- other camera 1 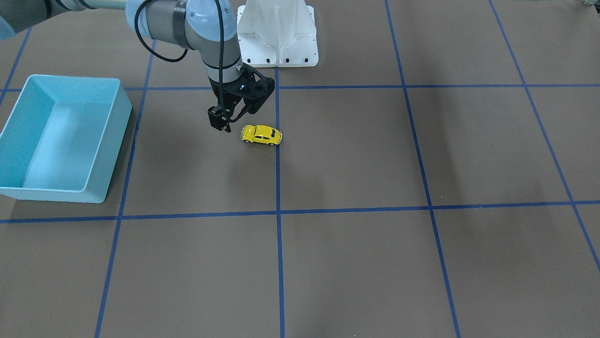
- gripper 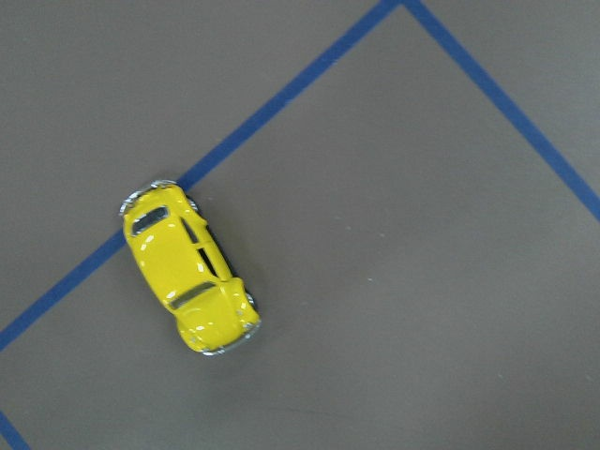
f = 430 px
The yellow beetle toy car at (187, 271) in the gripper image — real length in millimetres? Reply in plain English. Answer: At its longest, the yellow beetle toy car at (187, 271) in the gripper image measures roughly 110 millimetres.
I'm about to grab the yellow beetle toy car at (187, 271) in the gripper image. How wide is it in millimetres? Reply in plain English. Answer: The span of the yellow beetle toy car at (187, 271) in the gripper image from edge to edge is 44 millimetres.
